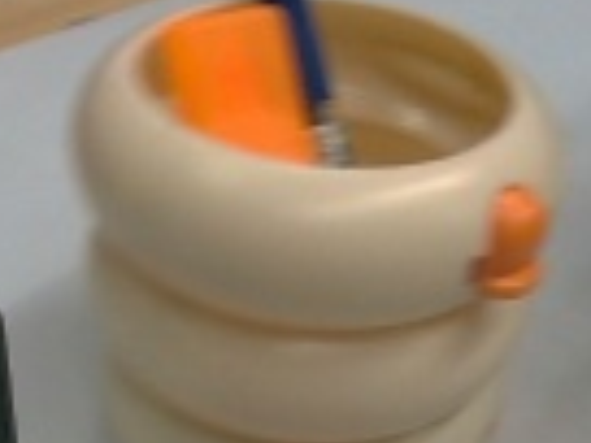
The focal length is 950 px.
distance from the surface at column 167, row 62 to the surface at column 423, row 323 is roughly 0.08 metres
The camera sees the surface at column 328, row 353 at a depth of 0.19 metres.
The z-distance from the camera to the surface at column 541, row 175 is 0.19 metres.
